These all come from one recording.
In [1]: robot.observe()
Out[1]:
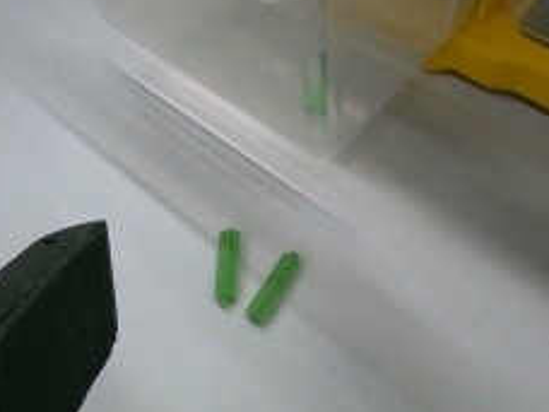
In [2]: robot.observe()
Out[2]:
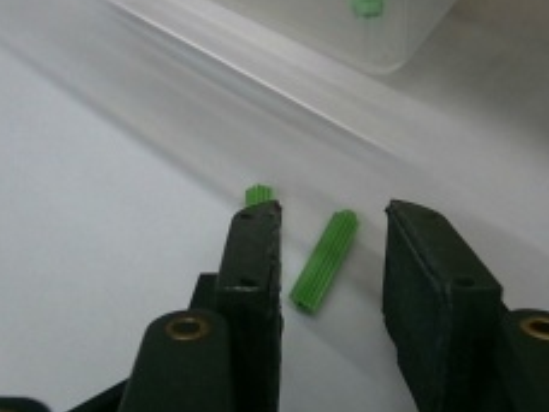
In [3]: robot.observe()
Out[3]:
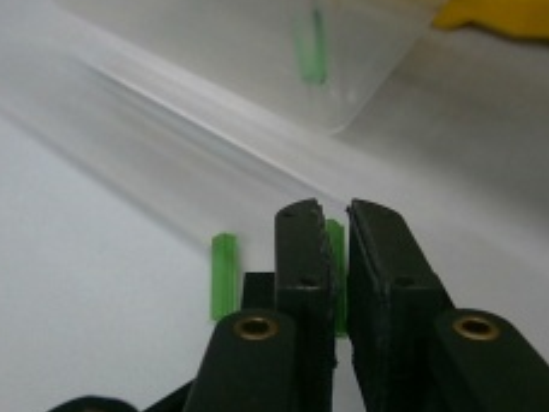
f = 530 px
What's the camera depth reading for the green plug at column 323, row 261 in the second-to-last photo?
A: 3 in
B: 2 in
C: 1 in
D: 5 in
D
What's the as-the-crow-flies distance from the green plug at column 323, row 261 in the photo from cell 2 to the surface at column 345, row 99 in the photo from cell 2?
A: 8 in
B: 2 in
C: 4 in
B
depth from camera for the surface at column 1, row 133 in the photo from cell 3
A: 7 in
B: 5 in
A
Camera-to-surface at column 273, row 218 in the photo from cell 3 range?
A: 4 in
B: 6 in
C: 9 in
B
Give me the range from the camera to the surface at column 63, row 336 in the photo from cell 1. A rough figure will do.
3 in
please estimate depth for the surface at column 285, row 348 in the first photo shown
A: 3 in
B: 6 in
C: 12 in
B
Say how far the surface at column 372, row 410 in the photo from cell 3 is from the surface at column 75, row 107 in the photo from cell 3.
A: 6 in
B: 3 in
A
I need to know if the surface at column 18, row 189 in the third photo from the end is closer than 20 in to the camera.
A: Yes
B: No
A
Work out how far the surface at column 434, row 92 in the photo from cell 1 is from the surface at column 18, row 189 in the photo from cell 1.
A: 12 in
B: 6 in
B
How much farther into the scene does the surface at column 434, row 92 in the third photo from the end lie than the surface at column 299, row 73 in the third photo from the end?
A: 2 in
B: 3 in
B
